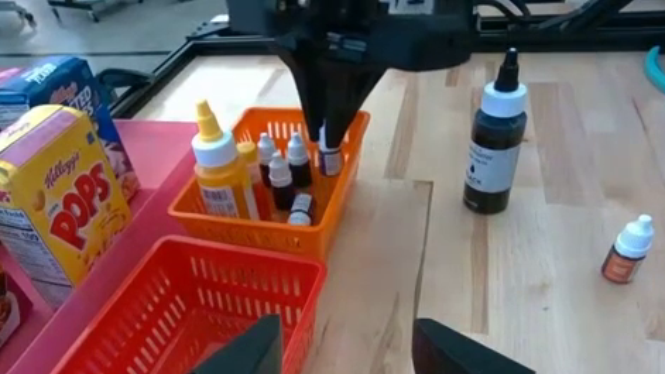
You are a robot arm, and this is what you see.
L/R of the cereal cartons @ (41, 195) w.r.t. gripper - left
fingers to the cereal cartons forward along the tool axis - 16.1cm
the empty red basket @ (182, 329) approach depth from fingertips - 17.4cm
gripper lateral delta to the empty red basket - 9.4cm to the left
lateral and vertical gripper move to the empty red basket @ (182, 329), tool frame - 9.4cm to the left, 9.5cm down
